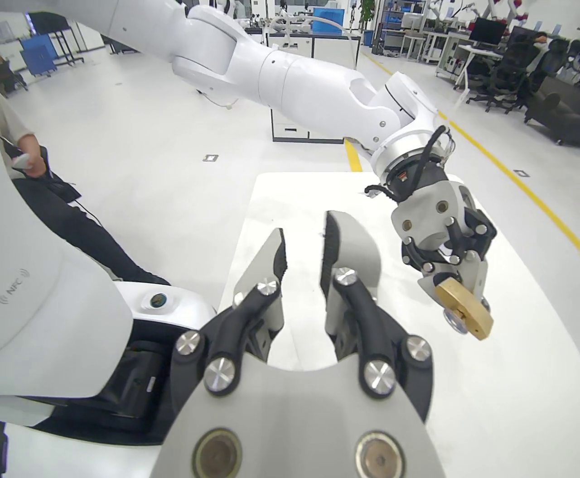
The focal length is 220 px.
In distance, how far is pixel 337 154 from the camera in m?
2.156

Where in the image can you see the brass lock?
[471,312]

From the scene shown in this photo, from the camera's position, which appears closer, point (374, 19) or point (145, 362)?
point (145, 362)

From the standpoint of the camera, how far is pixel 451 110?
2964 millimetres

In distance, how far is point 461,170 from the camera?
2016mm

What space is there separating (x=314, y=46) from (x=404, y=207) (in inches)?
89.14

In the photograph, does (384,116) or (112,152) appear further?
(112,152)

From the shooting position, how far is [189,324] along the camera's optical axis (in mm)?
679

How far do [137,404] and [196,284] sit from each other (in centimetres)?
66.7

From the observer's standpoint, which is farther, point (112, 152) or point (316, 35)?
point (112, 152)

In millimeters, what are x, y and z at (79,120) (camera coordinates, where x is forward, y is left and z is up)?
(2784, 3148, 1596)

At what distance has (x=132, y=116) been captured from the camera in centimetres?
288.7

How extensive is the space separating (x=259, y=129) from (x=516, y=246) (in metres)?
2.635

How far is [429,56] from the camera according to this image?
489.1 cm

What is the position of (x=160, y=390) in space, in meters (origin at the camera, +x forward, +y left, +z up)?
(0.628, 0.427, -0.500)

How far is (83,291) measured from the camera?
27.0 centimetres

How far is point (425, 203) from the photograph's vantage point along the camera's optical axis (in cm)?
23.1

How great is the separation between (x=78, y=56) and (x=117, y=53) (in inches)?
34.74
